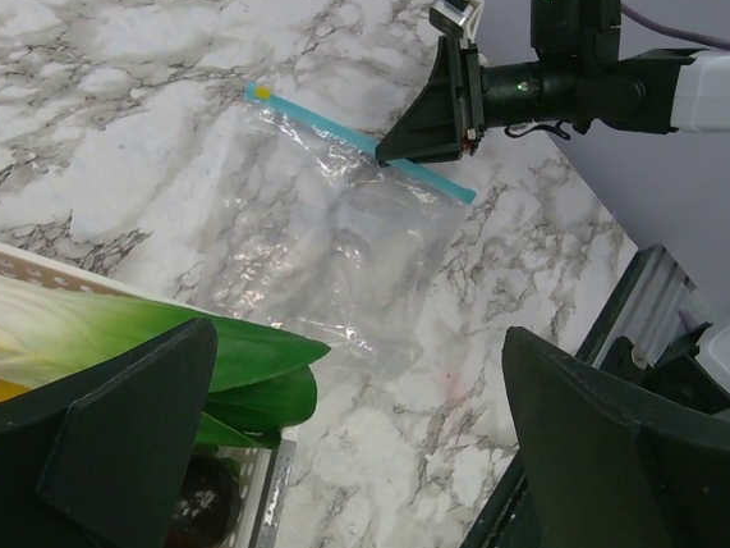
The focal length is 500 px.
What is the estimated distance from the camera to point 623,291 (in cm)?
67.9

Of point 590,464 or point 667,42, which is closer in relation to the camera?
point 590,464

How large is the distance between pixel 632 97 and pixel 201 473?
0.423m

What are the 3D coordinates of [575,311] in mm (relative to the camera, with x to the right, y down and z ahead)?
(264, 47, 619)

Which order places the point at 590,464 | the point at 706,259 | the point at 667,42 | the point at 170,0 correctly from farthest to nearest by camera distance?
the point at 706,259 > the point at 667,42 > the point at 170,0 > the point at 590,464

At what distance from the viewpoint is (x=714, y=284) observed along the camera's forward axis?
73.5 cm

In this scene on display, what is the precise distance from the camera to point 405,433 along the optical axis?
0.450 metres

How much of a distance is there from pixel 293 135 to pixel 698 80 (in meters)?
0.354

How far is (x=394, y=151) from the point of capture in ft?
1.565

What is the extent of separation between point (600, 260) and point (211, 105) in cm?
53.0

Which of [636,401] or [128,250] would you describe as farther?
[128,250]

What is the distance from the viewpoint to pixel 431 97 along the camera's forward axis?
46.2cm

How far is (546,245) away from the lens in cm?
63.7

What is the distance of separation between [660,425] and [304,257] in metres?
0.406

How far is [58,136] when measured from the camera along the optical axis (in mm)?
402

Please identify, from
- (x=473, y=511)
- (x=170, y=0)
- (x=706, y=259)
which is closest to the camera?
(x=473, y=511)

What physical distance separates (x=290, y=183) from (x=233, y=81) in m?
0.120

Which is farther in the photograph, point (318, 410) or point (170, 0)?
point (170, 0)

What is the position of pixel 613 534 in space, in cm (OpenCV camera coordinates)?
(3.9, 4.1, 7.8)

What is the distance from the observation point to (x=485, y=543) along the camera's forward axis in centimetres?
45.2

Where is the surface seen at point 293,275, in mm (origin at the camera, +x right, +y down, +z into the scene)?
(-65, 2, 454)

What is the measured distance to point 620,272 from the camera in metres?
0.692

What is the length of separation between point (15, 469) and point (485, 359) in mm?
490
